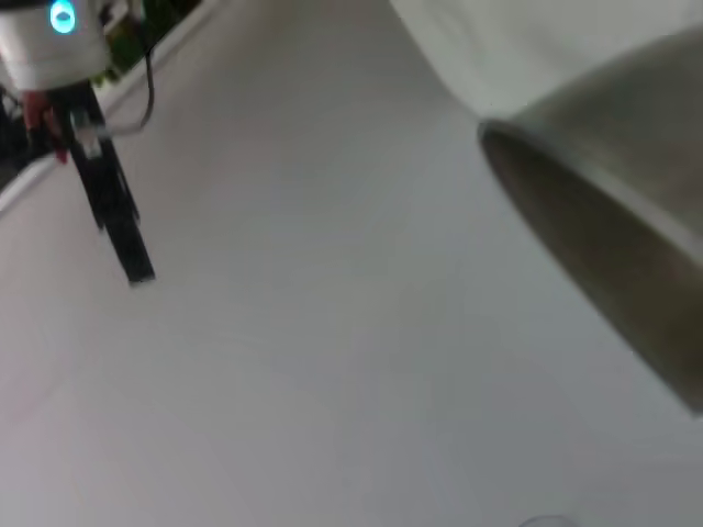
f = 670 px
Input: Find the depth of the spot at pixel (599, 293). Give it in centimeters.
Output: 29.1 cm
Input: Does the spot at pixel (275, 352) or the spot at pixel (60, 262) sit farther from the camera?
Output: The spot at pixel (60, 262)
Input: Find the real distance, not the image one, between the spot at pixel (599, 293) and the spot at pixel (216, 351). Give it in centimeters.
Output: 41.2 cm
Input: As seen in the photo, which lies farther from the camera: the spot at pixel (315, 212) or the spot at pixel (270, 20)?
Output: The spot at pixel (270, 20)
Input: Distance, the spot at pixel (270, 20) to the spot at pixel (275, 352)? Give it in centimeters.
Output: 45.3 cm
